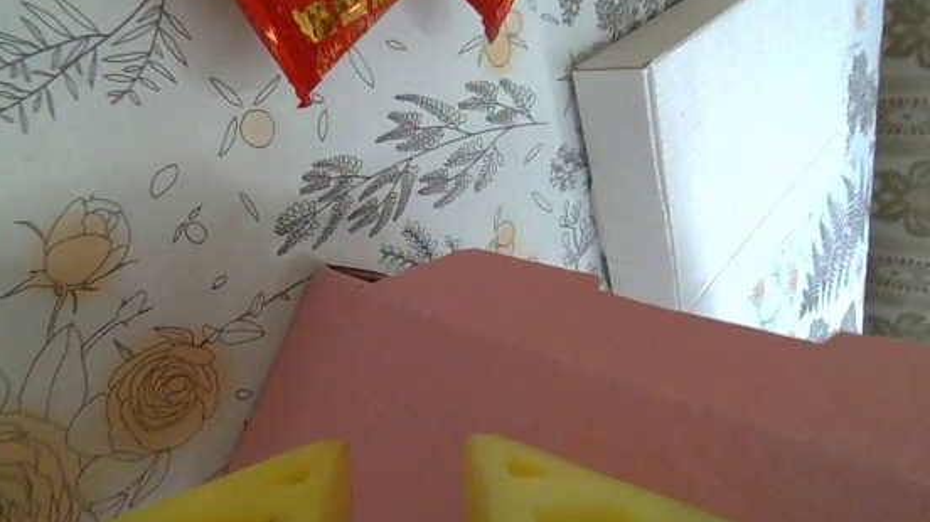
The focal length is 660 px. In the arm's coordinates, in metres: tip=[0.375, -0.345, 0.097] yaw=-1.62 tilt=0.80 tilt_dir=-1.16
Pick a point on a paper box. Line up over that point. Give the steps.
Paper box: pixel (789, 438)
Spot straight below the gripper: (180, 351)
Error right in the picture ≈ 0.027 m
Error up in the picture ≈ 0.009 m (measured in the arm's xy plane; from this camera angle, the point appears below the landing spot)
Picture right, in the arm's axes = (cos(yaw), sin(yaw)) = (cos(-1.62), sin(-1.62)) = (-0.049, -0.999)
Picture up, in the arm's axes = (-sin(yaw), cos(yaw)) = (0.999, -0.049)
Move = error right × picture right + error up × picture up = 0.027 × (-0.049, -0.999) + 0.009 × (0.999, -0.049) = (0.008, -0.027) m
Goal = tip + move = (0.375, -0.345) + (0.008, -0.027) = (0.383, -0.372) m
Length of the move = √(0.008² + (-0.027)²) = 0.028 m
Lined up to begin with (within 0.02 m)? 0.028 ≥ 0.02, so no
